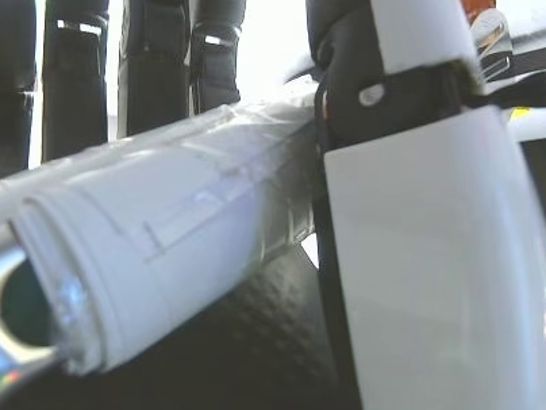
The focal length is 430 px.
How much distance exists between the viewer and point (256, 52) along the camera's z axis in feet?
0.89

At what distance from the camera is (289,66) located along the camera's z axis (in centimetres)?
30.0

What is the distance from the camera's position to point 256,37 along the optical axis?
248 mm

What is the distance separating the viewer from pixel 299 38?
0.25 m
